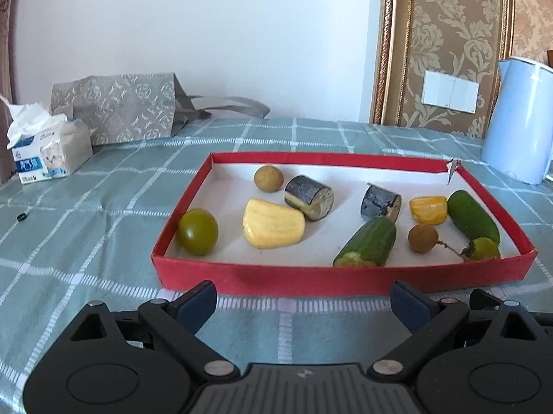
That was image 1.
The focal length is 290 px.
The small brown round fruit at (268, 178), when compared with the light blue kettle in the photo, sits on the left.
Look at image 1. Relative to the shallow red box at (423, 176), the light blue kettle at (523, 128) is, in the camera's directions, 24.9 centimetres to the right, 11.0 centimetres up and 4.7 centimetres forward.
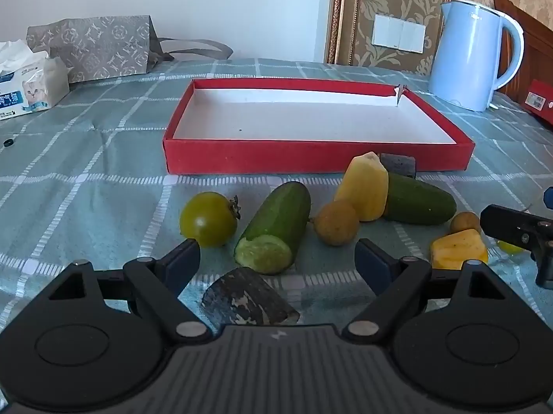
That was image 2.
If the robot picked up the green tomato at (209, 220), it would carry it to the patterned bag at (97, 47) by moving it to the left in the frame.
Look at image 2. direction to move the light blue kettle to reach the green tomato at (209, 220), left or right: left
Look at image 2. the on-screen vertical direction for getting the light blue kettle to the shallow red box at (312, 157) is down
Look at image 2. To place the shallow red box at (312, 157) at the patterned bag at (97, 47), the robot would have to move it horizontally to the left in the image.
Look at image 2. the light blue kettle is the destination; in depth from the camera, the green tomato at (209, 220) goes farther
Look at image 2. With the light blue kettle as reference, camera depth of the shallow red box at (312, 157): closer.
